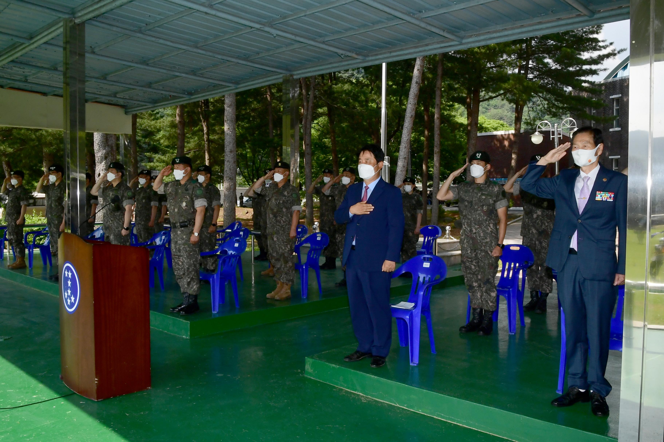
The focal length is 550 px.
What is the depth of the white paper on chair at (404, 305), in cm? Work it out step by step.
Endpoints: (391, 305), (413, 308)
Real size ~ 17.7 cm
Apparent size = sqrt((413 - 391)**2 + (308 - 305)**2) = 22 px
Depth = focal length * real size / apparent size = 550 * 17.7 / 22 = 442.5 cm
